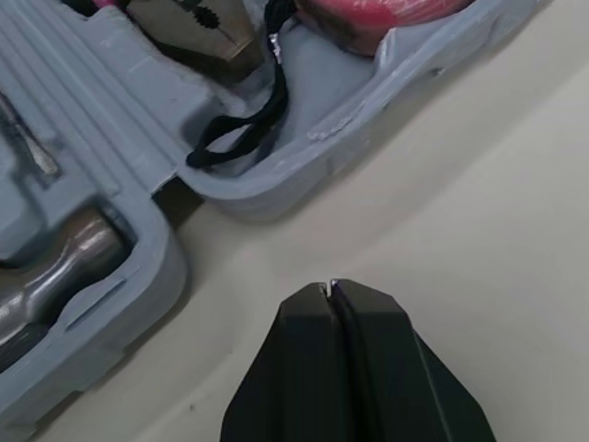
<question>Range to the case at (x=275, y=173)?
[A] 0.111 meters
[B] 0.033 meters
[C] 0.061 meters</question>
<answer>A</answer>
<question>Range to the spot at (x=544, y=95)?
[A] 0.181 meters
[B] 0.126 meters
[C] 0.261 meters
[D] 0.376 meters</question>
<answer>B</answer>
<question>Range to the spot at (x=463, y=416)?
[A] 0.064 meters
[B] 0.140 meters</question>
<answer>A</answer>
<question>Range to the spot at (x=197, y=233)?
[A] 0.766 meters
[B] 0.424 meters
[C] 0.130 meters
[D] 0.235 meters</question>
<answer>C</answer>
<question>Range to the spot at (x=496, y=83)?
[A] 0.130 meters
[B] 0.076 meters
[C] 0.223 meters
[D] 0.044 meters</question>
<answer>A</answer>
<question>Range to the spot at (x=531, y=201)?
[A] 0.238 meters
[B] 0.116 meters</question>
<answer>B</answer>
